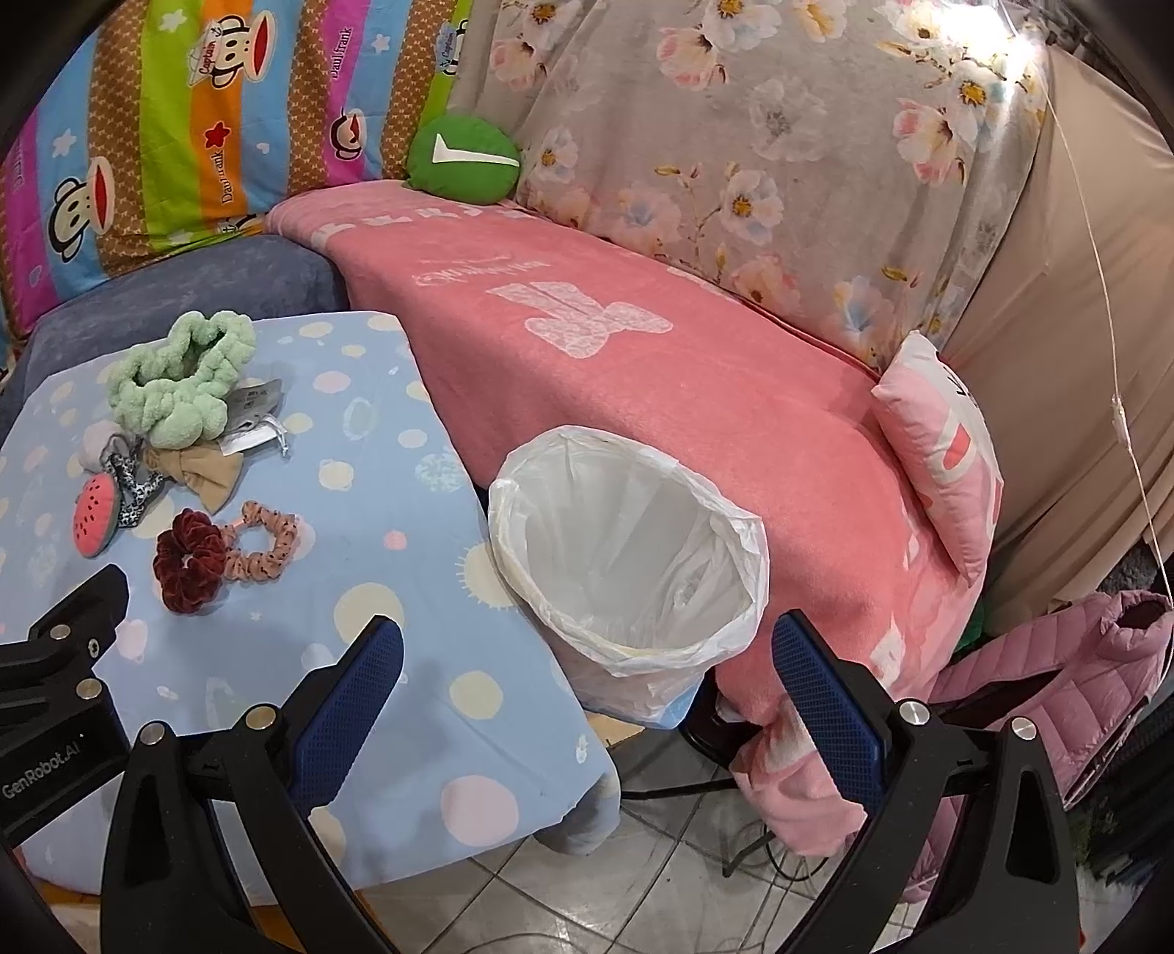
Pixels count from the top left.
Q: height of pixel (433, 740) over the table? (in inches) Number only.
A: 0.0
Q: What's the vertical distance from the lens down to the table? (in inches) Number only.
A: 11.5
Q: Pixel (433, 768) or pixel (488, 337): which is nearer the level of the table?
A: pixel (433, 768)
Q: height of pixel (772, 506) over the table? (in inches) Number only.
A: 1.5
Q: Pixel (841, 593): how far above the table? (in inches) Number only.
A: 0.8
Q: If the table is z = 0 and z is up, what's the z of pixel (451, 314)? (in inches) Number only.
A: 1.1
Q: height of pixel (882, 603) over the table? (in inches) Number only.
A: 1.3
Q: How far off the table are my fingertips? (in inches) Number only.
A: 7.2
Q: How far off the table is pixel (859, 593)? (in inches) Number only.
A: 1.2
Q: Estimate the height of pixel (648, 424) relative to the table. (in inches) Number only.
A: 1.4
